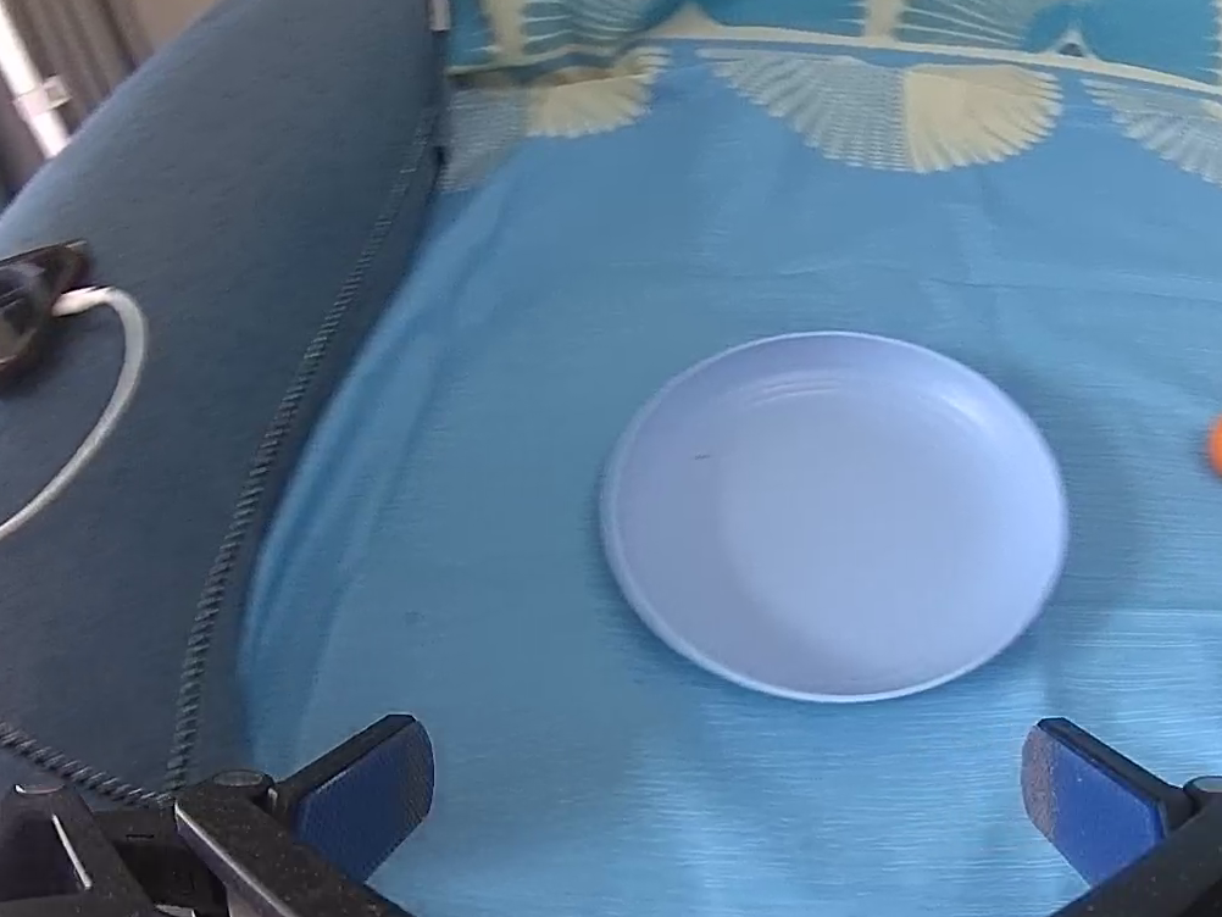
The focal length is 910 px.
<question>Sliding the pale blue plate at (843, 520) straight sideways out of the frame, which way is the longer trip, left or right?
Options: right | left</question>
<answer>left</answer>
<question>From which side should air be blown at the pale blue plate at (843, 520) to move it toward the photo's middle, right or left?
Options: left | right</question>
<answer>right</answer>
